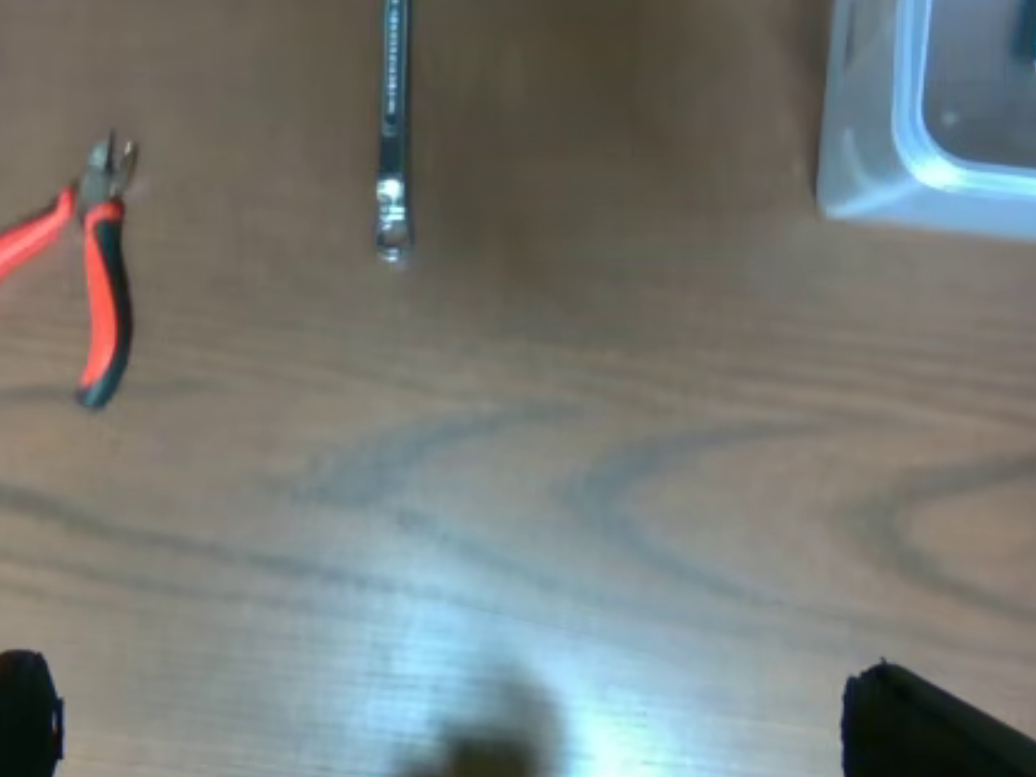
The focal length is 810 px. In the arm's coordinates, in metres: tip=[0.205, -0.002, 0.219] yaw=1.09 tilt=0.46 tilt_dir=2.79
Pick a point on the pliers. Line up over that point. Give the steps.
Pliers: at (88, 203)
Where the gripper would land: (484, 500)
Offset right in the image ≈ -0.163 m
Offset up in the image ≈ 0.118 m
Image right, in the arm's axes = (cos(yaw), sin(yaw)) = (cos(1.09), sin(1.09)) = (0.462, 0.887)
Image up, in the arm's axes = (-sin(yaw), cos(yaw)) = (-0.887, 0.462)
Move = offset right · image right + offset up · image up = -0.163 · (0.462, 0.887) + 0.118 · (-0.887, 0.462) = (-0.180, -0.090) m
Target = tip + move = (0.205, -0.002) + (-0.180, -0.090) = (0.025, -0.092) m
Length of the move = √((-0.180)² + (-0.090)²) = 0.201 m
Lined up to begin with (within 0.02 m)? 0.201 ≥ 0.02, so no
